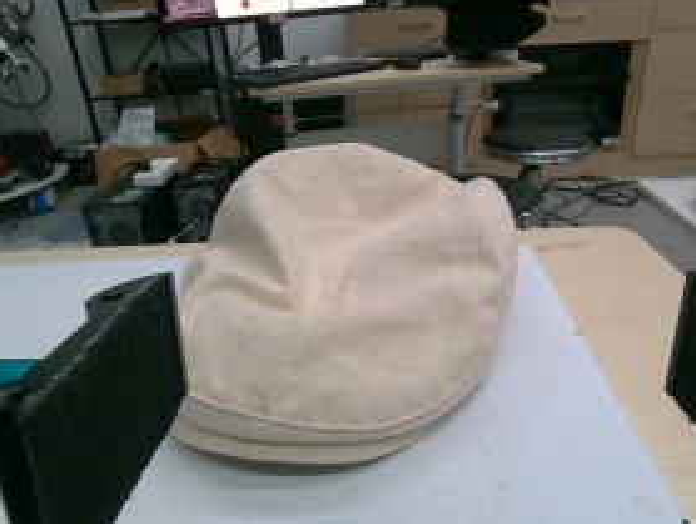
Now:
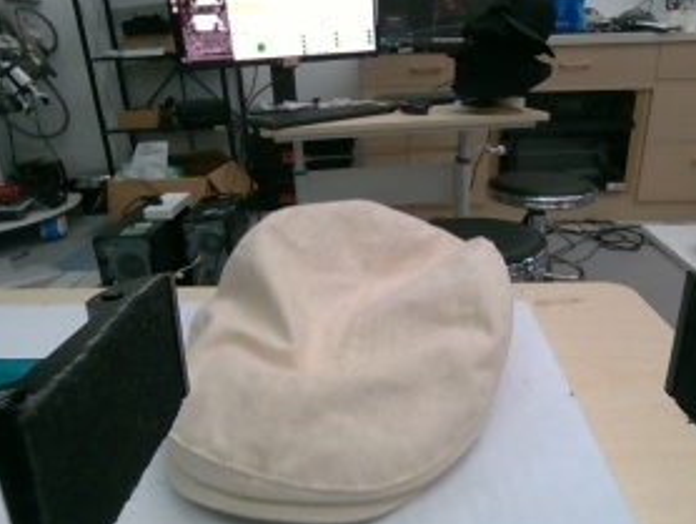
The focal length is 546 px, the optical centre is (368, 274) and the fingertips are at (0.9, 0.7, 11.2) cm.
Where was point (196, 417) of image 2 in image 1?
[192, 362]
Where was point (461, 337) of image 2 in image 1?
[465, 274]
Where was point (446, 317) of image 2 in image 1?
[449, 255]
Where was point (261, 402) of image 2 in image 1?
[259, 344]
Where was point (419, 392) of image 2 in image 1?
[423, 330]
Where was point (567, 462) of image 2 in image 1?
[576, 397]
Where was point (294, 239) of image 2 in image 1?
[287, 183]
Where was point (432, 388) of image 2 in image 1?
[437, 326]
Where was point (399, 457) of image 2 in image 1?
[405, 395]
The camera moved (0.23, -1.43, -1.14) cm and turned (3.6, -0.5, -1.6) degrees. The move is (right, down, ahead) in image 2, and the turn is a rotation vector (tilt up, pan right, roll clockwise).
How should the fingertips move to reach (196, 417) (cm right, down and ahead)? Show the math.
Match in image 1: (192, 362)
Lens distortion: small
Corrected for the turn = (192, 362) rotated by (-3.6, 0.5, 1.6) degrees = (192, 392)
Shift in y = 392 - 417 = -25 px
Pixels from centre = 392 - 274 = 118 px
Depth = (focal length * move down - pixels from centre * move ahead) / shift = (546 * (-1.43) - 118 * (-1.14)) / (-25) = (-780.78 - (-134.52)) / (-25) = -646.26 / (-25) = 25.9 cm
Right of the camera = (x - centre x) * depth / focal length = (196 - 368) * 25.9 / 546 = -8.2 cm
Down from the camera = (y - centre y) * depth / focal length = (417 - 274) * 25.9 / 546 = 6.8 cm
Offset = (right, down, depth) - fingertips = (-8.2, 6.8, 25.9) - (0.9, 0.7, 11.2) = (-9.1, 6.1, 14.7) cm
Is that point where the fingertips would close? no
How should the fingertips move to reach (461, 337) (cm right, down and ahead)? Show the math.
Match in image 1: (465, 274)
Lens distortion: small
Corrected for the turn = (465, 274) rotated by (-3.6, 0.5, 1.6) degrees = (470, 311)
Shift in y = 311 - 337 = -26 px
Pixels from centre = 311 - 274 = 37 px
Depth = (focal length * move down - pixels from centre * move ahead) / shift = (546 * (-1.43) - 37 * (-1.14)) / (-26) = (-780.78 - (-42.18)) / (-26) = -738.6 / (-26) = 28.4 cm
Right of the camera = (x - centre x) * depth / focal length = (461 - 368) * 28.4 / 546 = 4.8 cm
Down from the camera = (y - centre y) * depth / focal length = (337 - 274) * 28.4 / 546 = 3.3 cm
Offset = (right, down, depth) - fingertips = (4.8, 3.3, 28.4) - (0.9, 0.7, 11.2) = (3.9, 2.6, 17.2) cm
Is that point where the fingertips would close? no
